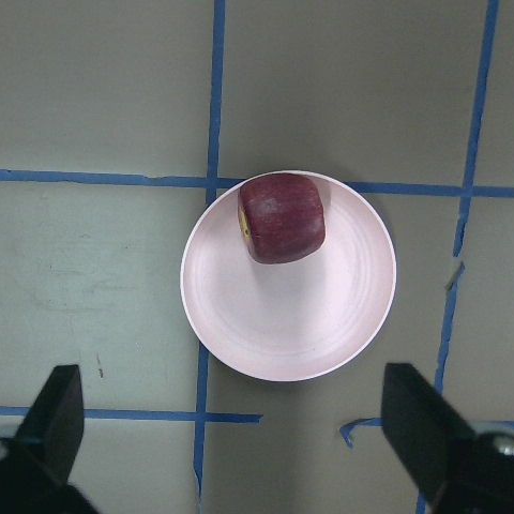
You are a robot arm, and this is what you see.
If the robot picked up the apple @ (280, 203), which way would it have to carry it in the image to reach the plate @ (287, 321), down or up?
=> down
Assuming the gripper stays put, which way should the plate @ (287, 321) be moved to align with it? Answer left or right.
=> left
Which lateral side of the apple @ (280, 203), as seen in the photo, are the fingertips on?
=> left
Is advancing the gripper 0.2 meters enough to take its fingertips past the plate @ (287, 321)? Reply YES or NO.
=> NO.
